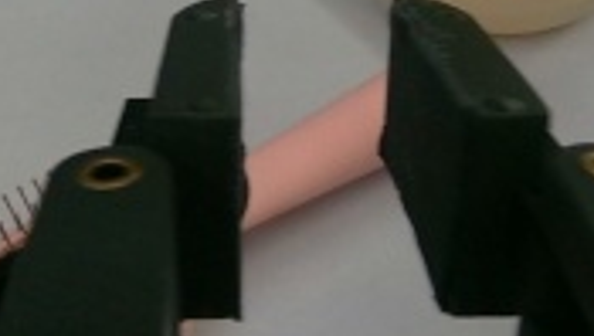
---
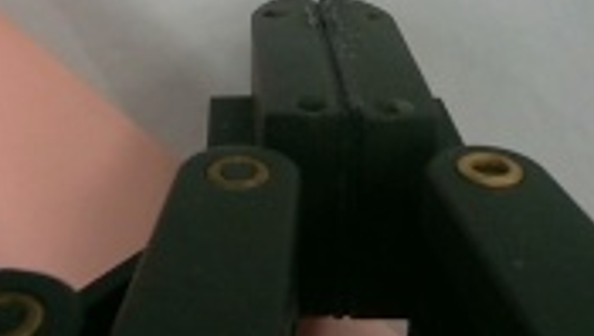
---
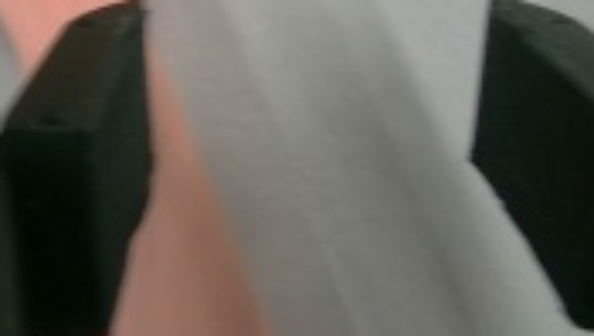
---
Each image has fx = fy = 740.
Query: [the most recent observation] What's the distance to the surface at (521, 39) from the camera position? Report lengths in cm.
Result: approximately 9.0 centimeters
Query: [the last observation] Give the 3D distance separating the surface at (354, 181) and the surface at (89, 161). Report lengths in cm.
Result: approximately 7.0 centimeters
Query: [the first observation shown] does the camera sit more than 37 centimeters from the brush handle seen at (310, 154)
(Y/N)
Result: N
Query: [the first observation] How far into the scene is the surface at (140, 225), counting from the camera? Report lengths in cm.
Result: approximately 6.7 centimeters
